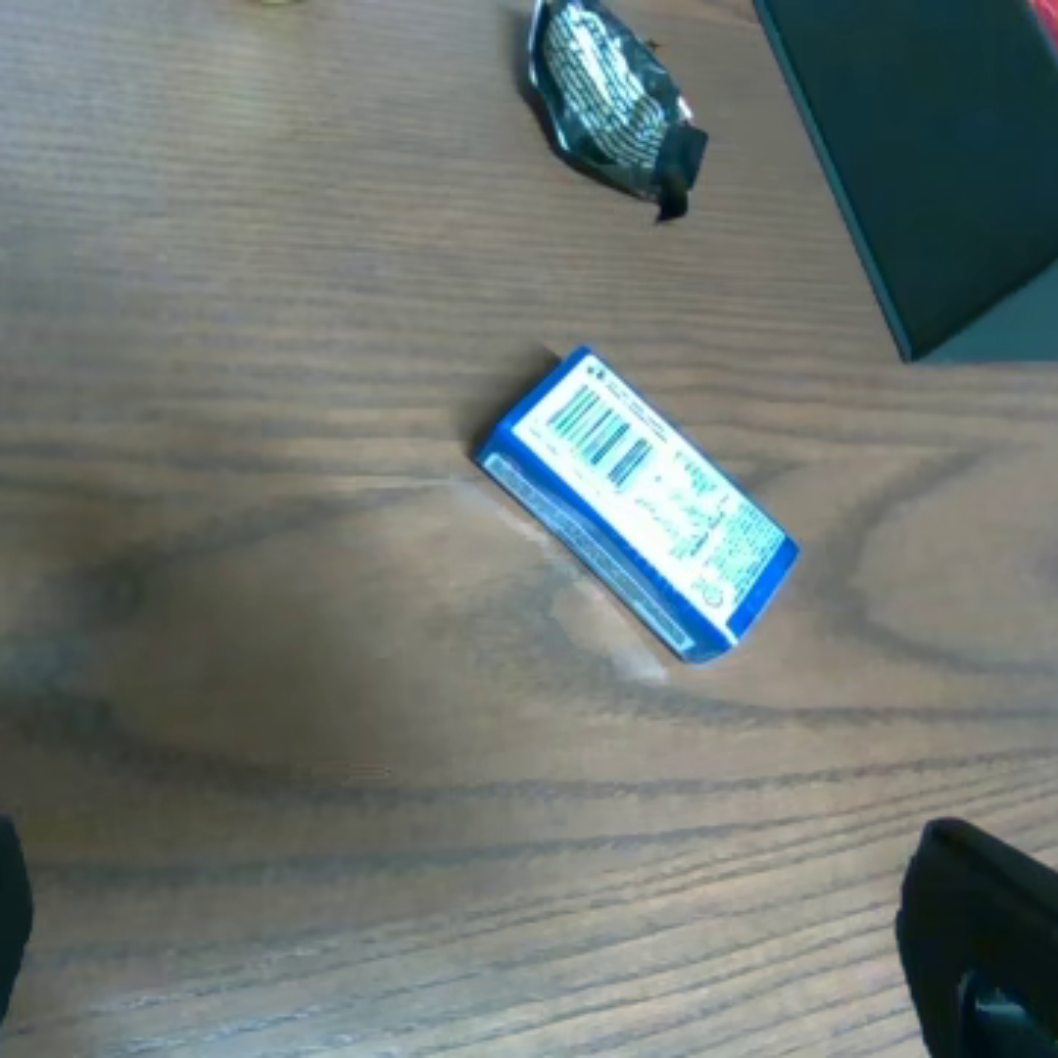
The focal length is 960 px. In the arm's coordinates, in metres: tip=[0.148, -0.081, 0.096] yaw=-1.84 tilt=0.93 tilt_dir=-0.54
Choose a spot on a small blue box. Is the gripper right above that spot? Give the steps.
Small blue box: at (598, 465)
Going straight down, the gripper lands at: (266, 913)
Error right in the picture ≈ 0.065 m
Error up in the picture ≈ 0.100 m
Picture right, in the arm's axes = (cos(yaw), sin(yaw)) = (cos(-1.84), sin(-1.84)) = (-0.266, -0.964)
Picture up, in the arm's axes = (-sin(yaw), cos(yaw)) = (0.964, -0.266)
Move = error right * picture right + error up * picture up = 0.065 * (-0.266, -0.964) + 0.100 * (0.964, -0.266) = (0.079, -0.089) m
New position = tip + move = (0.148, -0.081) + (0.079, -0.089) = (0.227, -0.170) m
Distance to move = sqrt(0.079^2 + (-0.089)^2) = 0.119 m
Lined up (within 0.02 m)? 0.119 >= 0.02, so no
